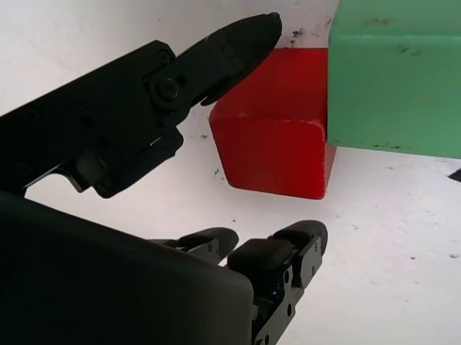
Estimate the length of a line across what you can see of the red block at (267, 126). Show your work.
Real size: about 4.7 cm
Opposite edges: (212, 131), (327, 121)
Size in pixels = sqrt((327 - 212)^2 + (131 - 121)^2) = 115 px
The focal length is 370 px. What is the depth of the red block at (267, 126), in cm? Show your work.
Depth = focal length * real size / size in pixels = 370 * 4.7 / 115 = 15.1 cm
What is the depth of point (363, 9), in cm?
11.5
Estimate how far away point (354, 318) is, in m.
0.386
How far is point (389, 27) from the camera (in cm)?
10.5
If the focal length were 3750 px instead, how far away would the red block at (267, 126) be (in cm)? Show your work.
Depth = focal length * real size / size in pixels = 3750 * 4.7 / 115 = 153.3 cm
